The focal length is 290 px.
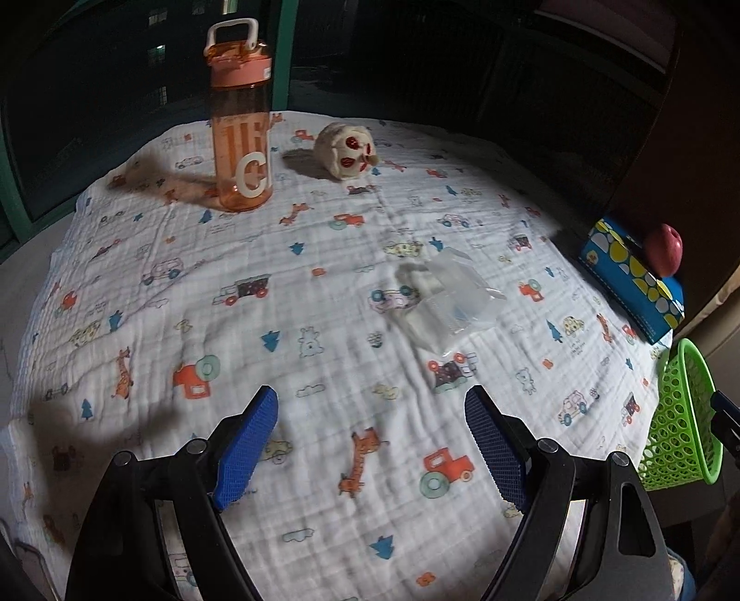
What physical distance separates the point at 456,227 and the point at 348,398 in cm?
27.6

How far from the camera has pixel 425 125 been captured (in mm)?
618

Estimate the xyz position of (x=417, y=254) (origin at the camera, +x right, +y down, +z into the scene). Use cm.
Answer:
(5.5, -6.9, 31.5)

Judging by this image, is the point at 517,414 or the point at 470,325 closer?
the point at 517,414

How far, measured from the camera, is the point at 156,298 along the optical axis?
221 millimetres

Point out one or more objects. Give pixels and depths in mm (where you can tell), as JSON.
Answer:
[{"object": "small plush toy", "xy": [347, 150], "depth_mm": 342}, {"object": "patterned white cloth", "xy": [296, 324], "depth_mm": 234}, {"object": "orange water bottle", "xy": [241, 125]}, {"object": "crumpled clear plastic wrapper", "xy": [444, 298]}]

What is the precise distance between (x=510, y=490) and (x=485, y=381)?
0.173 meters

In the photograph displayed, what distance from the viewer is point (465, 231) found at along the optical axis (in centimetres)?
36.2

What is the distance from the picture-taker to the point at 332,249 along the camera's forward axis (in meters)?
0.296

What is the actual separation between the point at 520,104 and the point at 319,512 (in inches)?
38.66

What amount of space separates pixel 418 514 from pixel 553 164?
2.769ft

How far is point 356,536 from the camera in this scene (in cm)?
14.4

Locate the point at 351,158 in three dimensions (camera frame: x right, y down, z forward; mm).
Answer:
(-25, -216, 351)

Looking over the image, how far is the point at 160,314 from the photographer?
0.699 ft

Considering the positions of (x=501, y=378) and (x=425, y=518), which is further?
(x=501, y=378)

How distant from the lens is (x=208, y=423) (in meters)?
0.171

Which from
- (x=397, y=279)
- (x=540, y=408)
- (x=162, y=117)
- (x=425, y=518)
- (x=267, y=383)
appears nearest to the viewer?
(x=425, y=518)

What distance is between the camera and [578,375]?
0.247 meters
